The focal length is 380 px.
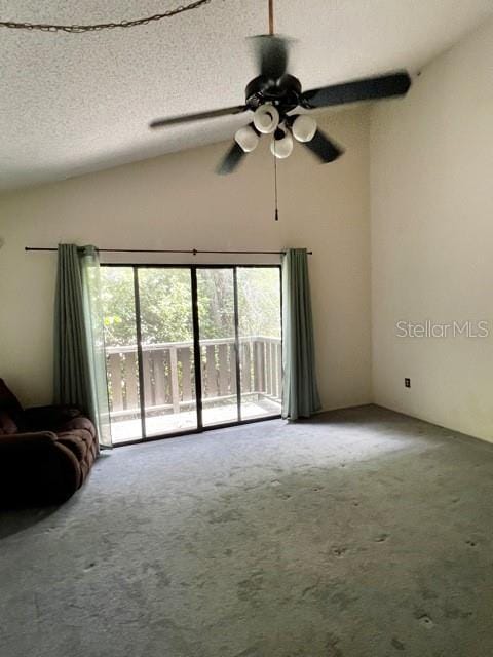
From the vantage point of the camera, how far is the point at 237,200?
438cm

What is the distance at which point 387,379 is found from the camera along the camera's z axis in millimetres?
4973

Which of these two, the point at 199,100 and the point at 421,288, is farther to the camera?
the point at 421,288

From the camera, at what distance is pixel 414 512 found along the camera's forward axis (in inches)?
100

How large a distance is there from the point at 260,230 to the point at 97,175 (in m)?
1.85

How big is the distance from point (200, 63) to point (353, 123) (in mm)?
3237

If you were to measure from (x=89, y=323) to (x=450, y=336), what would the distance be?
3706 millimetres

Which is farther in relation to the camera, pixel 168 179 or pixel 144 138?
pixel 168 179

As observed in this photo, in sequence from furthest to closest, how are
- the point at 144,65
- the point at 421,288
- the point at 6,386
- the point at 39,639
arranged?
1. the point at 421,288
2. the point at 6,386
3. the point at 144,65
4. the point at 39,639

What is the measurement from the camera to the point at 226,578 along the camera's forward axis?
200 cm

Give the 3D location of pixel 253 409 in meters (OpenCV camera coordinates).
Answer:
(0.09, 1.07, 5.05)

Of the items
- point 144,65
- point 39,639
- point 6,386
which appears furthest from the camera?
point 6,386

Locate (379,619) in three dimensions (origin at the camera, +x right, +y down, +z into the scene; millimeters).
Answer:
(595, 1304, 1701)

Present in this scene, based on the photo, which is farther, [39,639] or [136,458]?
[136,458]

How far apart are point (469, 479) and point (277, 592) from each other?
1.94 m

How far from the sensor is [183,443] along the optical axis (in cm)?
399

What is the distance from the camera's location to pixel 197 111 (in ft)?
9.66

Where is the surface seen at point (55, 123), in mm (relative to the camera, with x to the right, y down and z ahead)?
(-1232, -1325, 2457)

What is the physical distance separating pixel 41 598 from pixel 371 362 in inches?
173

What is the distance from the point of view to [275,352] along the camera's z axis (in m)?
5.02

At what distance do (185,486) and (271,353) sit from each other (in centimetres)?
237

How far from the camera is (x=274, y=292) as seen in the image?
15.6 feet

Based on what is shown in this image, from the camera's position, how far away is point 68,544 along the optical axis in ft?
7.64
